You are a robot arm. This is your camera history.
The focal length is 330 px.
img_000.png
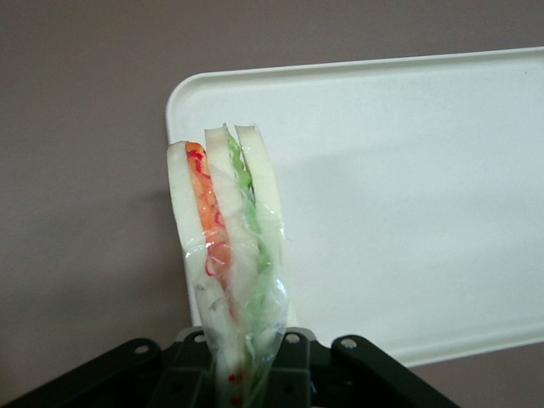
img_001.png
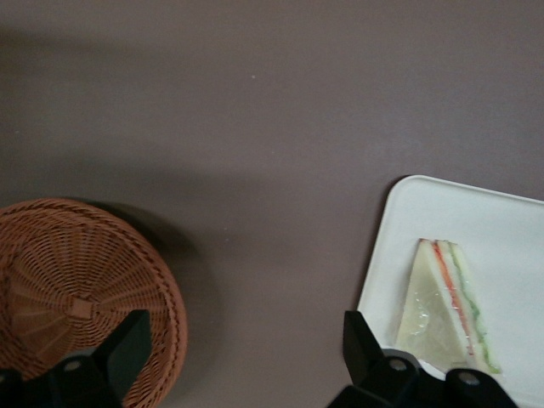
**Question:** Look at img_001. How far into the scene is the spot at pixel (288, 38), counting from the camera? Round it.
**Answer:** Seen from the camera, the spot at pixel (288, 38) lies at a depth of 37 centimeters.

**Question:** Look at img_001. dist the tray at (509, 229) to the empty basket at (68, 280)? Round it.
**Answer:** The actual distance between the tray at (509, 229) and the empty basket at (68, 280) is close to 54 centimeters.

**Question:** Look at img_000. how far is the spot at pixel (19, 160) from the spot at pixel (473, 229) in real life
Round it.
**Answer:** The spot at pixel (473, 229) and the spot at pixel (19, 160) sit about 39 centimeters from each other.

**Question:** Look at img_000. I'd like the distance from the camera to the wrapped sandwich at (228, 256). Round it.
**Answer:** The range from the camera to the wrapped sandwich at (228, 256) is 12 centimeters.

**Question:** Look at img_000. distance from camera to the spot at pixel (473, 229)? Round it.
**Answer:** The spot at pixel (473, 229) has a depth from the camera of 30 centimeters.

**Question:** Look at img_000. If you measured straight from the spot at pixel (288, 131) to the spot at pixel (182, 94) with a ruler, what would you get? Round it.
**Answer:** The estimated distance from the spot at pixel (182, 94) to the spot at pixel (288, 131) is 9 centimeters.

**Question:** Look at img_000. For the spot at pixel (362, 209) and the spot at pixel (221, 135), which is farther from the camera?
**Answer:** From the camera's viewpoint, the farther of the spot at pixel (362, 209) and the spot at pixel (221, 135) is the spot at pixel (362, 209).

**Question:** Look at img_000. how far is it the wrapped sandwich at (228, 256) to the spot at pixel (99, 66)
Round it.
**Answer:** Measured in 3D, the distance from the wrapped sandwich at (228, 256) to the spot at pixel (99, 66) is 24 centimeters.

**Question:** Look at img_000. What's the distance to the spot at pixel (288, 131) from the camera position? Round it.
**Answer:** The camera depth at the spot at pixel (288, 131) is 28 centimeters.

